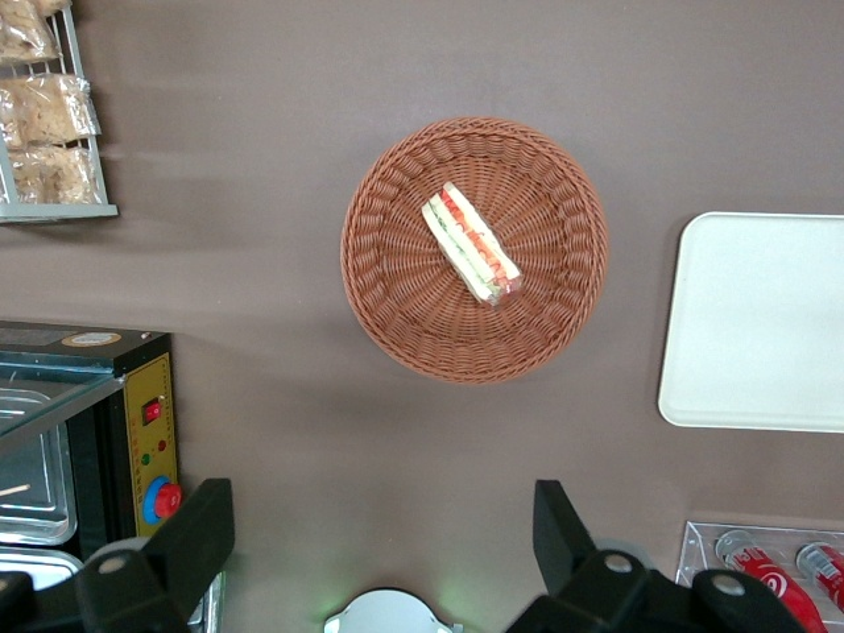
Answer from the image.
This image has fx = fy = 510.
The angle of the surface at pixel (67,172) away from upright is 82 deg.
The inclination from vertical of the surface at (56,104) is 80 deg.
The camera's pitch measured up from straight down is 13 deg.
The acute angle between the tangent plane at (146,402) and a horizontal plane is 88 deg.
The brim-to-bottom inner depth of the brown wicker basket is 47 mm.
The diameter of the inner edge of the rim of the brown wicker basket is 275 mm.
